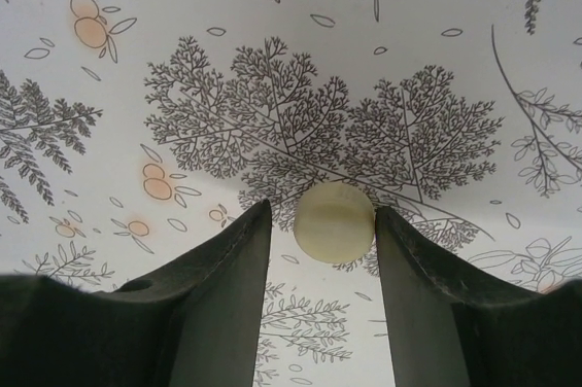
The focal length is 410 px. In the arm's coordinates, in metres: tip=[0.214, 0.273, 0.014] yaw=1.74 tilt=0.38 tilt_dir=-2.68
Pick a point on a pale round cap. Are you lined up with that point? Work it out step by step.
Pale round cap: at (335, 220)
Spot straight below the gripper: (322, 213)
Gap right in the image ≈ 0.006 m
Gap up in the image ≈ 0.005 m
Image right, in the arm's axes = (cos(yaw), sin(yaw)) = (cos(1.74), sin(1.74)) = (-0.168, 0.986)
Image up, in the arm's axes = (-sin(yaw), cos(yaw)) = (-0.986, -0.168)
Move = gap right * image right + gap up * image up = 0.006 * (-0.168, 0.986) + 0.005 * (-0.986, -0.168) = (-0.006, 0.005) m
Target = tip + move = (0.214, 0.273) + (-0.006, 0.005) = (0.208, 0.278) m
Length of the move = sqrt((-0.006)^2 + 0.005^2) = 0.008 m
Lined up (within 0.02 m)? 0.008 < 0.02, so yes
